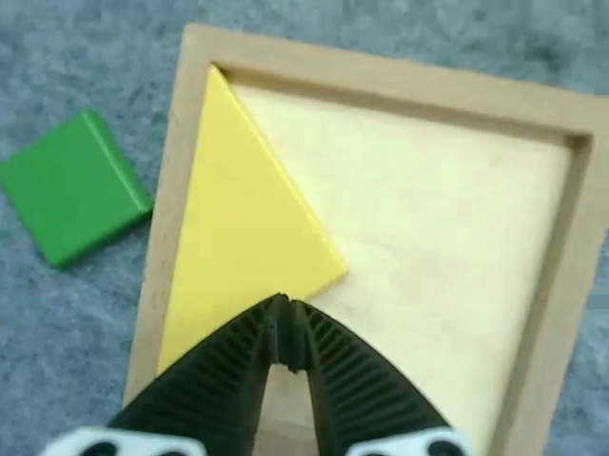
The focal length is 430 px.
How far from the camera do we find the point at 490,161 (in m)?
0.117

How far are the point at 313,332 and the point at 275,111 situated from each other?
0.202 ft

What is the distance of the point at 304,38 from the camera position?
0.397 ft

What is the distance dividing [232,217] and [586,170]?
94mm

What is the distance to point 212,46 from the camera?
11.5cm

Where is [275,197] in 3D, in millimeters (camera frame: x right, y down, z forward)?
(-11, -8, 116)

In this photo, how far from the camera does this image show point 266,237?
117mm

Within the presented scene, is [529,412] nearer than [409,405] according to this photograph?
No

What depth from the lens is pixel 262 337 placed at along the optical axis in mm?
104

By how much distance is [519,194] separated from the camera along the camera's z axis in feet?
0.386

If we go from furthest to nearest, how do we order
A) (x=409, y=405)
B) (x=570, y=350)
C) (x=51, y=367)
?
(x=51, y=367) > (x=570, y=350) > (x=409, y=405)

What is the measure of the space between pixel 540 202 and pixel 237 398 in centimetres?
9.3

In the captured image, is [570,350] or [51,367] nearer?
[570,350]

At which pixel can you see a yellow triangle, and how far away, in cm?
(239, 229), 11.8 cm

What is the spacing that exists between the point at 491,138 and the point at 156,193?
0.319ft

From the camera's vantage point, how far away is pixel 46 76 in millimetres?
129

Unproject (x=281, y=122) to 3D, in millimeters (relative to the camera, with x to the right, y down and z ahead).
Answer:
(-10, -30, 121)

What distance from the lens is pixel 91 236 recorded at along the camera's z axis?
0.403ft
